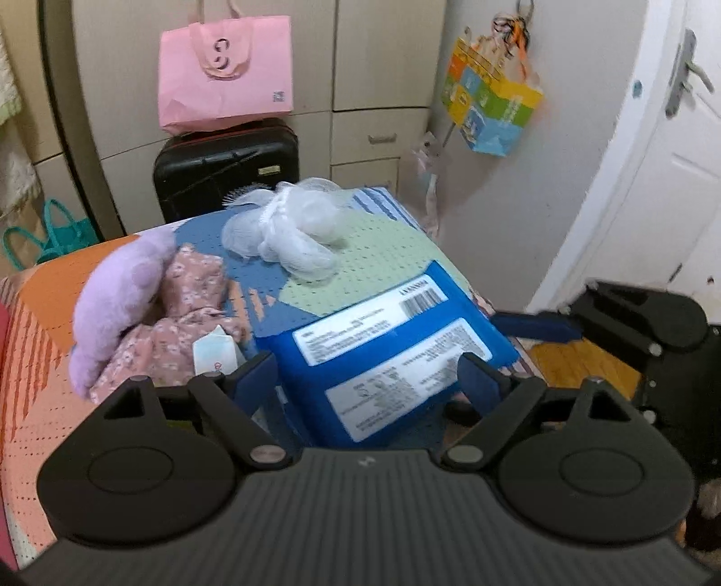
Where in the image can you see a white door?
[667, 189]

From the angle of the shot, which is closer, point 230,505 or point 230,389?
point 230,505

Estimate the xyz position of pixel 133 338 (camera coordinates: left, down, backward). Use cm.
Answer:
(11.8, 3.1, -14.1)

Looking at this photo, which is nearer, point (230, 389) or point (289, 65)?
point (230, 389)

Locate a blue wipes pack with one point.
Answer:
[388, 356]

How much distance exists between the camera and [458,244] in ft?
3.416

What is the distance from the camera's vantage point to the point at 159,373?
133mm

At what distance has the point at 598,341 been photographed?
0.154 m

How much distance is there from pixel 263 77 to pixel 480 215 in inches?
26.54

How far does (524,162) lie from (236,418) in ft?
2.618

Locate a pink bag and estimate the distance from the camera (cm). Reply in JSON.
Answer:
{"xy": [225, 72], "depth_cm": 59.5}

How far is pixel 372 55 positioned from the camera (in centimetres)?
80.3

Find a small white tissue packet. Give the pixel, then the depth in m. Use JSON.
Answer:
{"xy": [216, 356], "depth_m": 0.133}

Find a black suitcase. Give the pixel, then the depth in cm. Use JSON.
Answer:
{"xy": [225, 171], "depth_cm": 66.7}

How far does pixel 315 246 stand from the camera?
0.210 metres

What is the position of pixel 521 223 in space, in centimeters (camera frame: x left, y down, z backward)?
(-38.3, -13.3, -75.0)

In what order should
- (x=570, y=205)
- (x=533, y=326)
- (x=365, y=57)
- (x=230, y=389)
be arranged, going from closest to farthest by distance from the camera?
(x=230, y=389) → (x=533, y=326) → (x=570, y=205) → (x=365, y=57)

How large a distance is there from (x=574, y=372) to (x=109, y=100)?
156.3 cm

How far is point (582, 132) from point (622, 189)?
0.548ft

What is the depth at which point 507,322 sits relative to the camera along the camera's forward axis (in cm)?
19.0

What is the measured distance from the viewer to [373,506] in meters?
0.047

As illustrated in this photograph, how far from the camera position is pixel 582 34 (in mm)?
414

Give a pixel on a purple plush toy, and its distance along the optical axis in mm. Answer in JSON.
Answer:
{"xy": [116, 302], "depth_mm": 132}
